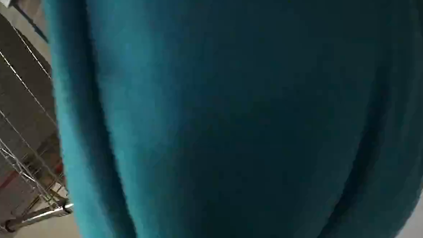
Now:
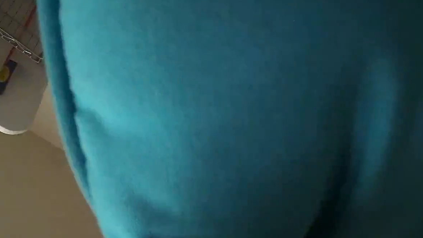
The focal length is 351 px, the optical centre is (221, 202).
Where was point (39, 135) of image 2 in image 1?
out of view
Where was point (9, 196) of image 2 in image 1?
out of view
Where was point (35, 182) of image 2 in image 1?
out of view
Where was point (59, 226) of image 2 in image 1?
out of view
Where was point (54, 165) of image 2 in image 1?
out of view
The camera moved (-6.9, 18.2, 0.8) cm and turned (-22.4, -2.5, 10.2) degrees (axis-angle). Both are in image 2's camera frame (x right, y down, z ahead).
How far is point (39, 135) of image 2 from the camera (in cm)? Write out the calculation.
Match in image 1: out of view, so can't triangulate
Estimated depth ≈ 211.2 cm
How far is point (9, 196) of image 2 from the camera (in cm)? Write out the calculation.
Match in image 1: out of view, so can't triangulate
Estimated depth ≈ 192.1 cm
